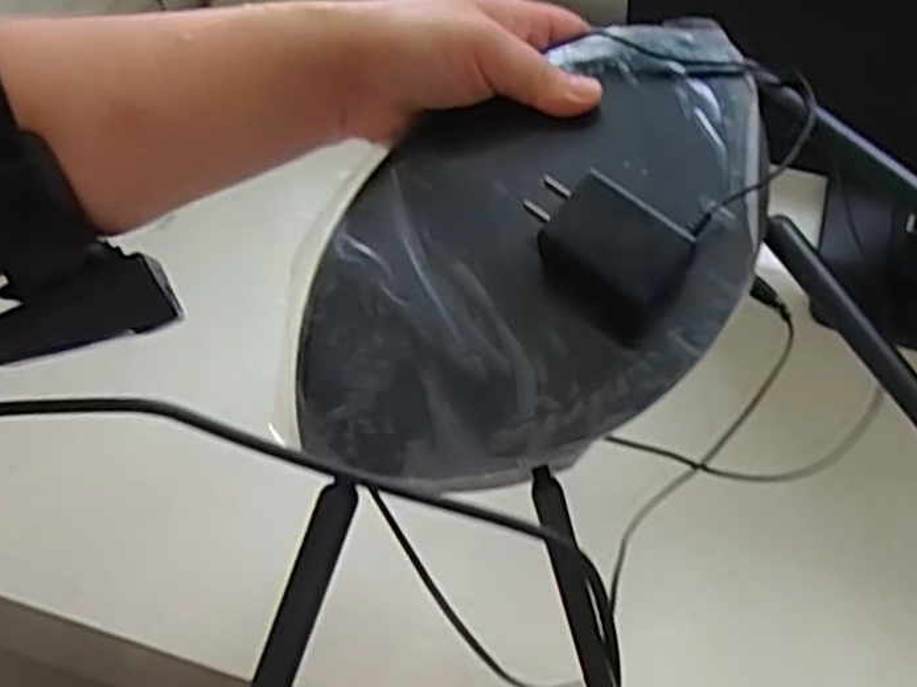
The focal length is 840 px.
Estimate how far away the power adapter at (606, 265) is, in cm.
32.0
